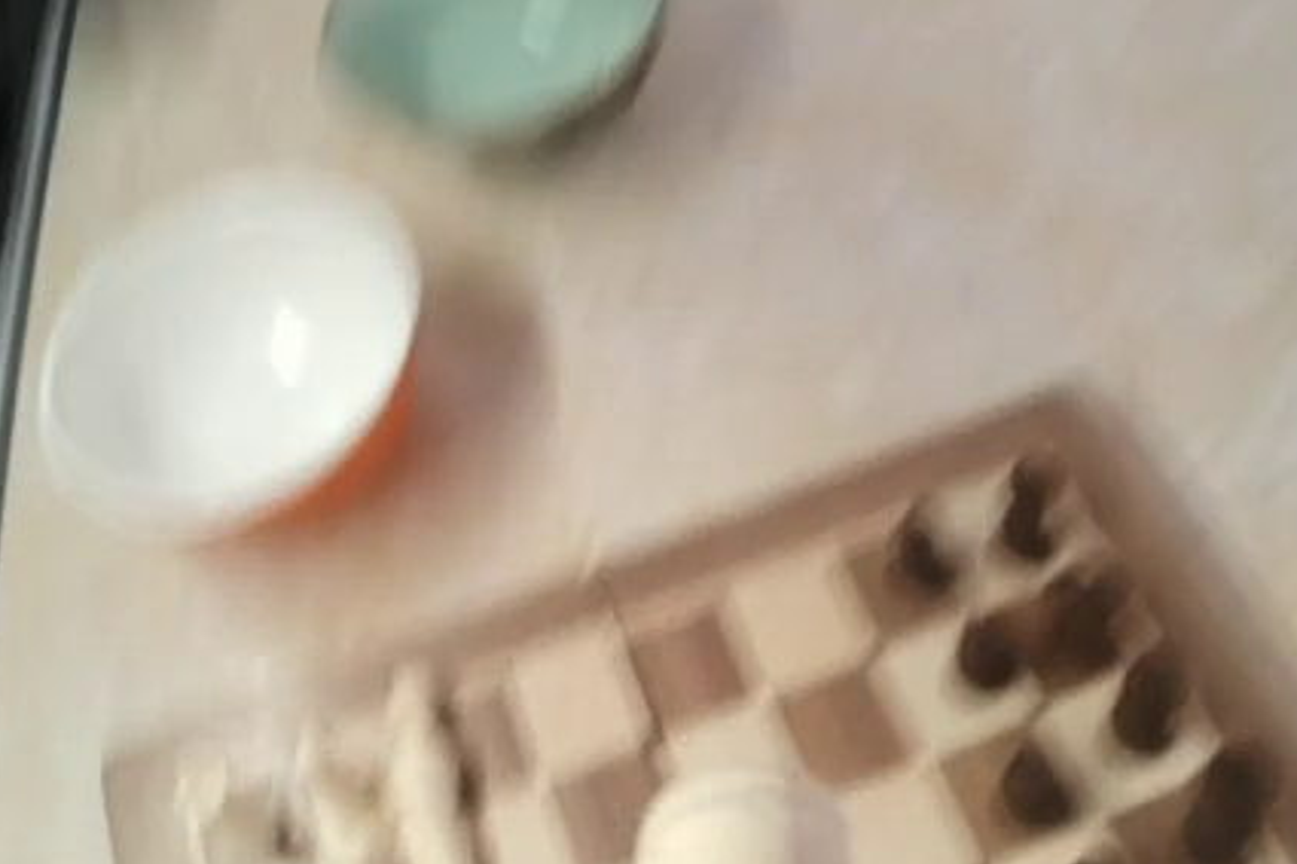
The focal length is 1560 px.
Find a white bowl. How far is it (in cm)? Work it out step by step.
Pixel: (227, 355)
Opposite edges: (47, 450), (416, 265)
Size in pixels = √((416 - 47)² + (450 - 265)²) = 413 px
Real size ≈ 11.8 cm
Distance = focal length · real size / size in pixels = 1560 · 11.8 / 413 = 44.6 cm
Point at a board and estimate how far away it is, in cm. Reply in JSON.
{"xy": [767, 639], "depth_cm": 38.4}
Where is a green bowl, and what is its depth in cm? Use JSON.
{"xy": [498, 19], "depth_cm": 54.5}
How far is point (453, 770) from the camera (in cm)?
37.2
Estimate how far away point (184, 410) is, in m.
0.47
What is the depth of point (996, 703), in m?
0.36
